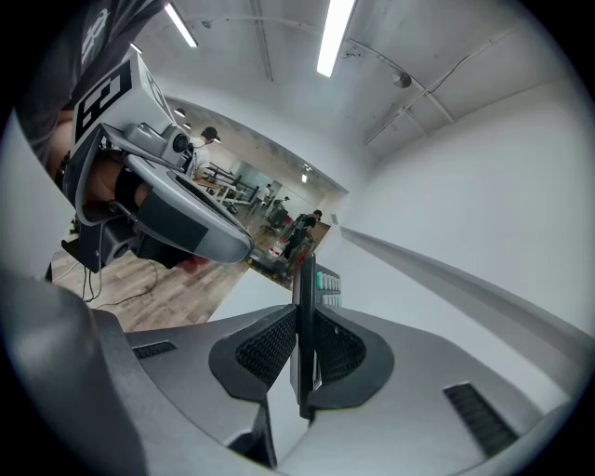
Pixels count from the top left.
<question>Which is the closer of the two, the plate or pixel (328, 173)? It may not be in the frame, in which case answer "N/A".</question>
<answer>N/A</answer>
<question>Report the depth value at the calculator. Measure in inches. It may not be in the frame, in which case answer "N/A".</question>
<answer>about 3.9 inches</answer>
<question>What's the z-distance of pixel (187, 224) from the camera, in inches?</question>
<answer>about 2.9 inches</answer>
